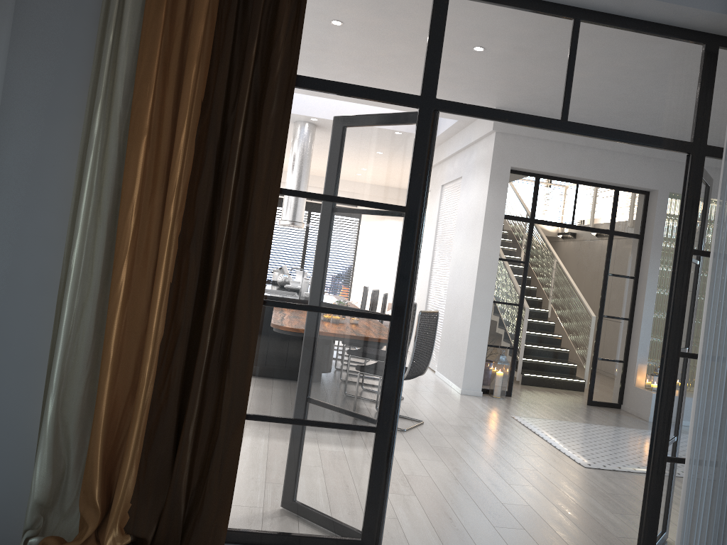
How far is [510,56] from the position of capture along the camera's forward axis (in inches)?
119

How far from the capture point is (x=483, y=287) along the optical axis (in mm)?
7309

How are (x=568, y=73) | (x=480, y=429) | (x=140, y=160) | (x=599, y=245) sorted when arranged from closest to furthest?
(x=140, y=160), (x=568, y=73), (x=480, y=429), (x=599, y=245)

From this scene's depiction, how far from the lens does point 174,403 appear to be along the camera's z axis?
2.48 m

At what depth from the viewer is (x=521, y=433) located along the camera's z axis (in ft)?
18.8

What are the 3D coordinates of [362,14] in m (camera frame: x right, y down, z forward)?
(0.00, -1.12, 2.92)

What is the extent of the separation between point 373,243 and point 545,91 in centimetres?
112

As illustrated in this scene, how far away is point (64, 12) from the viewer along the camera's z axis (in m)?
2.54

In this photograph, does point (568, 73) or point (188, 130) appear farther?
point (568, 73)

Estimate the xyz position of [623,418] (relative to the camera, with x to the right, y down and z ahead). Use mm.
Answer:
(2956, 1844, 7149)

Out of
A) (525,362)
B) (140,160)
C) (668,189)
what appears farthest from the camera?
(525,362)

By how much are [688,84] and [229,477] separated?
2.82 meters

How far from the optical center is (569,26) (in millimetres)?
3048

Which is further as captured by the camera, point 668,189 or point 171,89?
point 668,189

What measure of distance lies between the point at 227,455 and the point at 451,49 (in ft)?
6.75

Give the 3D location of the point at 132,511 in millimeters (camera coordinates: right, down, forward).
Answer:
(-900, 995, 2452)

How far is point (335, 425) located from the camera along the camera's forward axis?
2.90 metres

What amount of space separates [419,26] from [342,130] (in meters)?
0.62

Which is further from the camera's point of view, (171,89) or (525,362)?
(525,362)

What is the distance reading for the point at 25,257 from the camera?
253 cm

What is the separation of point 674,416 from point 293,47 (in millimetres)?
2520

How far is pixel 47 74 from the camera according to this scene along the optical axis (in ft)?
8.32

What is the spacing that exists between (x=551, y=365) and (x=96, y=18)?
7815 mm
